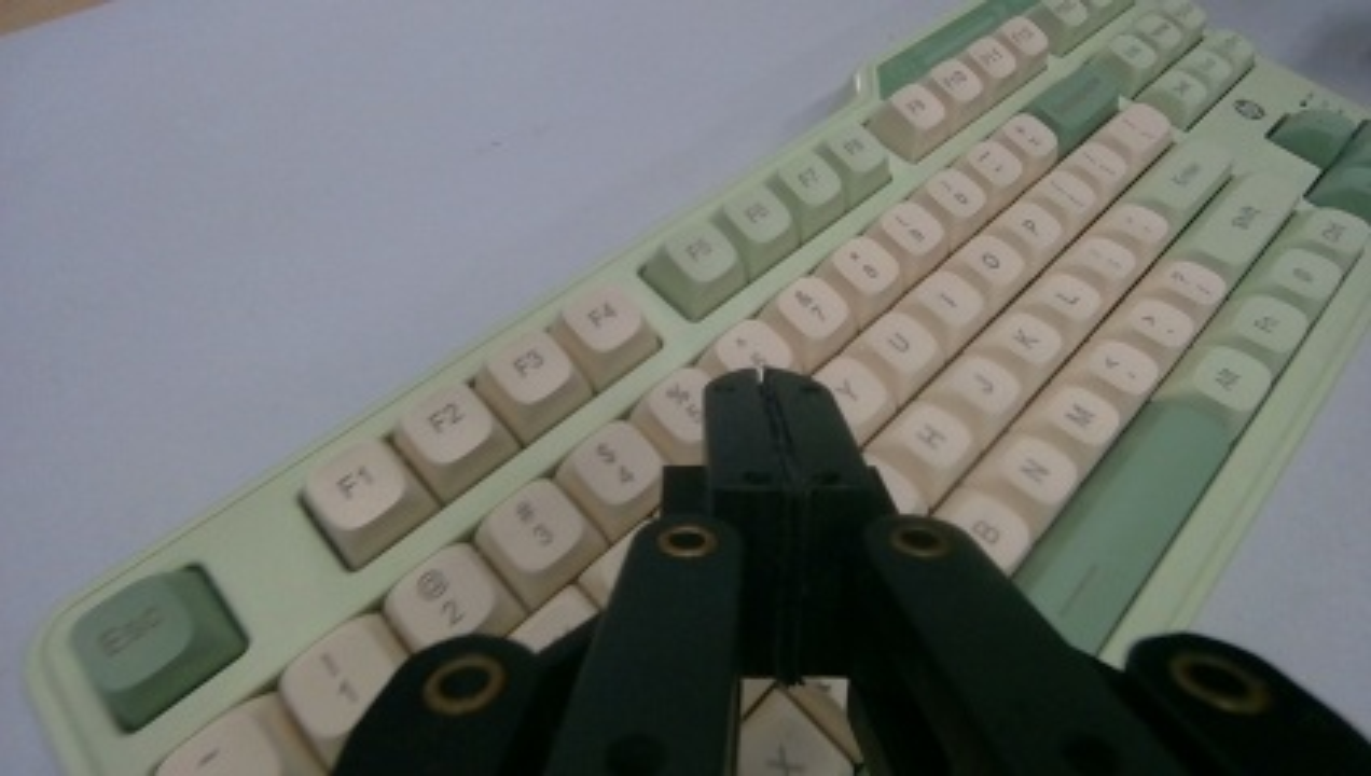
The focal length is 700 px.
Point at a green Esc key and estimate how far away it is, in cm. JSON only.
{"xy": [160, 638], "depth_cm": 10.8}
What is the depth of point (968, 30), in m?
0.233
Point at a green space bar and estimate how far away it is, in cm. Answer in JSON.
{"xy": [1097, 554], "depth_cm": 13.2}
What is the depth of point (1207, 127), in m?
0.216
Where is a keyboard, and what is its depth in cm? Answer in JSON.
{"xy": [1046, 250], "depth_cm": 17.6}
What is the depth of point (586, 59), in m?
0.270
